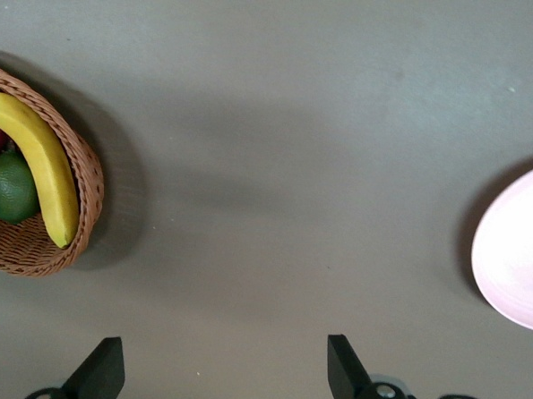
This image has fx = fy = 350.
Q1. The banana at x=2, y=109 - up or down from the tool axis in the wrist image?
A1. Up.

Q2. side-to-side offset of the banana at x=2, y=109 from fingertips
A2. Approximately 10.0 inches to the left.

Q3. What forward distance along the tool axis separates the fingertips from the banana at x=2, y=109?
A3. That'd be 9.0 inches.

